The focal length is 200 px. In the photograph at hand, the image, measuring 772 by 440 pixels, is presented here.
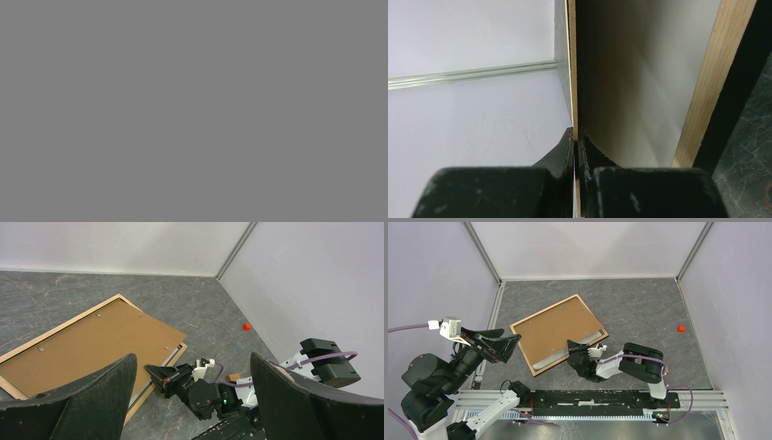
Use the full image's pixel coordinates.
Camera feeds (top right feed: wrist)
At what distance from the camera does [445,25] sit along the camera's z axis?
0.576m

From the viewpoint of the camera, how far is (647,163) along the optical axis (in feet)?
0.666

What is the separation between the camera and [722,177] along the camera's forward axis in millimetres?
119

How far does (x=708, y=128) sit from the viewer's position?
0.357 feet

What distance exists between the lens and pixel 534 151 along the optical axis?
648mm

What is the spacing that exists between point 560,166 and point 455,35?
707 mm

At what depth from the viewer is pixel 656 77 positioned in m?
0.169

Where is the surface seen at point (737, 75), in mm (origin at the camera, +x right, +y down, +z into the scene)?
(77, -17, 95)

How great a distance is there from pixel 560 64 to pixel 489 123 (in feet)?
1.053

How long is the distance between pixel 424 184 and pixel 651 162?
0.667 metres

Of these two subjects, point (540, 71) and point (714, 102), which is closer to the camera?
point (714, 102)

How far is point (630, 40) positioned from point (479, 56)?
0.665m

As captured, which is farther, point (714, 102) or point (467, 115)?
point (467, 115)

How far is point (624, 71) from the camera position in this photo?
0.227 metres

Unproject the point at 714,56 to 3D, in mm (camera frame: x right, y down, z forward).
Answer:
(70, -28, 100)

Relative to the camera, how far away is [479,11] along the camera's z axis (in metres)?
0.564

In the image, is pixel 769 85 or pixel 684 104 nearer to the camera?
pixel 769 85
